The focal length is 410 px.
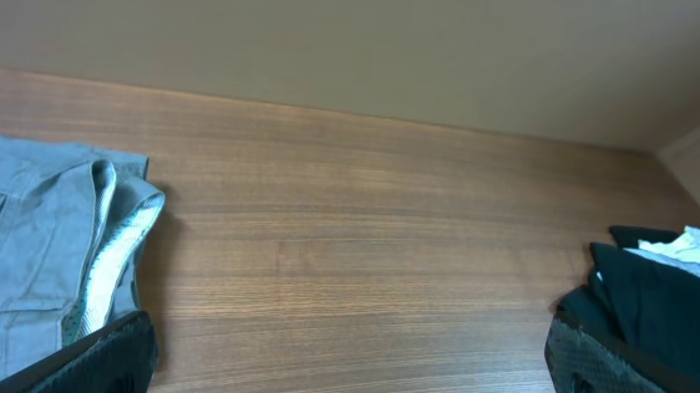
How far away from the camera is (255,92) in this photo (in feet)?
2.199

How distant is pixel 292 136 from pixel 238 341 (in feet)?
1.100

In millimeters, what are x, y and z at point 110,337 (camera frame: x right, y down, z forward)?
(-47, 28, 79)

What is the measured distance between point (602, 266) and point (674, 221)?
0.316m

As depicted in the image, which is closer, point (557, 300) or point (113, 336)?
point (113, 336)

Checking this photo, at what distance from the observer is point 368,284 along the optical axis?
0.525m

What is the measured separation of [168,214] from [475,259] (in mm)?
429

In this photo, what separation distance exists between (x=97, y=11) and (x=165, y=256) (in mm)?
340

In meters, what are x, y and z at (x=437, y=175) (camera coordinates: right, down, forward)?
(0.151, -0.036, 0.695)

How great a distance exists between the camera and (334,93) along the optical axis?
694 mm

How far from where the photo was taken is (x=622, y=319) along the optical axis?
1.911 ft

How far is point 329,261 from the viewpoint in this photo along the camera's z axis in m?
0.529

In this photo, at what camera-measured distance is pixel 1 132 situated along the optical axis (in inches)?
20.11

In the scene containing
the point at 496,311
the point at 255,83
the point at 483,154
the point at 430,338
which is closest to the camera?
the point at 430,338

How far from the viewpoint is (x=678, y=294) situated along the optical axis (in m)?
0.644

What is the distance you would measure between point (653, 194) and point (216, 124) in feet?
2.946

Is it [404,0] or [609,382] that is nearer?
[609,382]

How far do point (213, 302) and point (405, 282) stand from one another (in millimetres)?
242

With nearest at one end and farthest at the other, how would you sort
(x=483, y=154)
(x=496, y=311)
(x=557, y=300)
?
(x=496, y=311) → (x=557, y=300) → (x=483, y=154)

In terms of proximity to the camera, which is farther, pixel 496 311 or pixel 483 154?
pixel 483 154

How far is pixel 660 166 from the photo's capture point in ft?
3.096

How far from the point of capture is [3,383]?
6.1 cm

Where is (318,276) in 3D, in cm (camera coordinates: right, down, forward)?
(-4.0, 10.1, 51.1)
